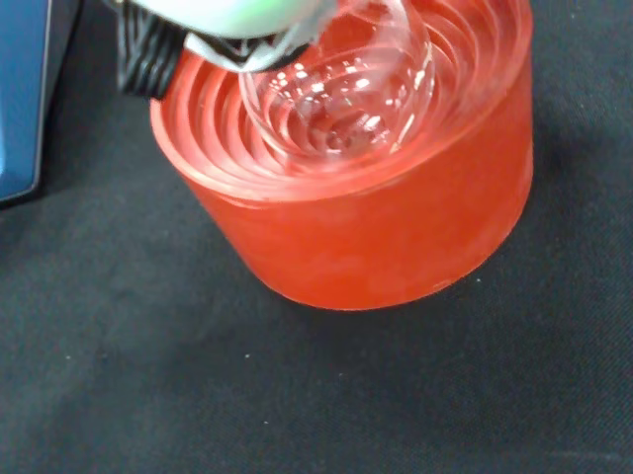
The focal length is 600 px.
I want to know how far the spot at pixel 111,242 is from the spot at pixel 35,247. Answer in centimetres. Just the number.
3.0
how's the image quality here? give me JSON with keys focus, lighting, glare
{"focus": "somewhat soft, top edge blurry", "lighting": "adequate", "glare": "bright reflections on the glass"}
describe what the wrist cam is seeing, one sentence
A clear, rounded glass vessel sits in a red ringed holder on a dark surface, with a whitish-green part and black cabling at the top and part of a blue object at the left edge.
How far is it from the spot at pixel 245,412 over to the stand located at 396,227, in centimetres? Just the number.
6.2
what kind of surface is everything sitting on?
black, fabric-like surface
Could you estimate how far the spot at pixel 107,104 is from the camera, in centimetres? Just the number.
24.7
